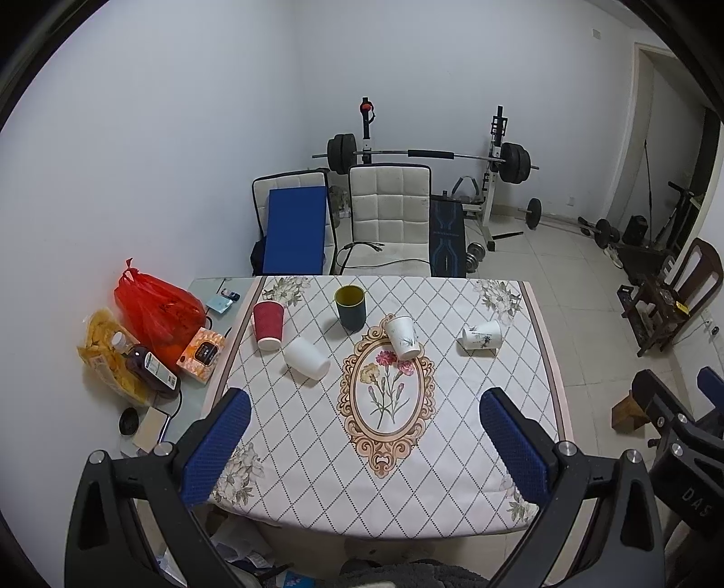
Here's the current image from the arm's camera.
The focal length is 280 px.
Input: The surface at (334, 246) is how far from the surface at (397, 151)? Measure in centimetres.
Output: Looks like 104 cm.
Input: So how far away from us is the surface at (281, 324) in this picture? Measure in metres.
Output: It's roughly 0.73 m from the lens.
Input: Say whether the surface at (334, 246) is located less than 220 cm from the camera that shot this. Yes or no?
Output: yes
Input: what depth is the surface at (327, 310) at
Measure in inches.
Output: Maybe 31 in.
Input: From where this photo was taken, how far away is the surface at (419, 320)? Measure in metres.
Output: 0.75 m from the camera.
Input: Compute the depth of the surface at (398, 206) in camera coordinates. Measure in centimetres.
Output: Maybe 136 cm.
